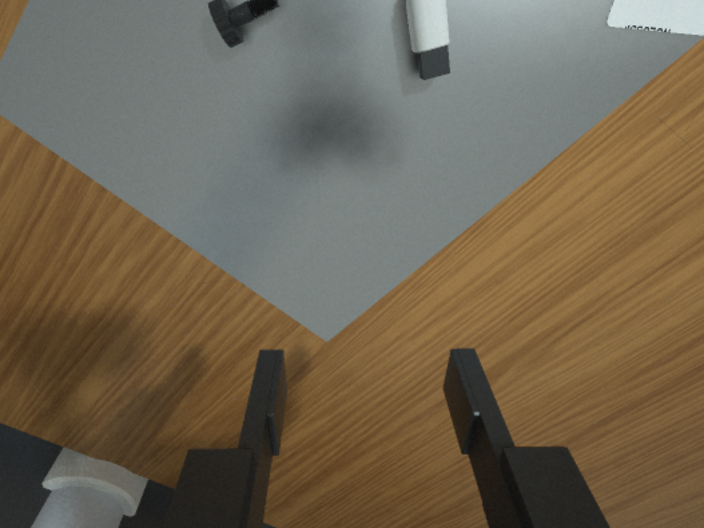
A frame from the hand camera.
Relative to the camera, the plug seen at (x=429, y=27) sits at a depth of 18.3 cm.
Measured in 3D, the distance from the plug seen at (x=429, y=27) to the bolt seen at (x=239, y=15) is 8.5 cm.
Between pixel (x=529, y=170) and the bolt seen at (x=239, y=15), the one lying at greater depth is pixel (x=529, y=170).
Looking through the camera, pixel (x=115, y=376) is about 30.4 cm away.
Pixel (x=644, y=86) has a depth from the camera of 22.0 cm.
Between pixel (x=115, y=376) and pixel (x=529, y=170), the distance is 32.9 cm.
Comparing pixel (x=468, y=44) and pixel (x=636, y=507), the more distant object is pixel (x=636, y=507).
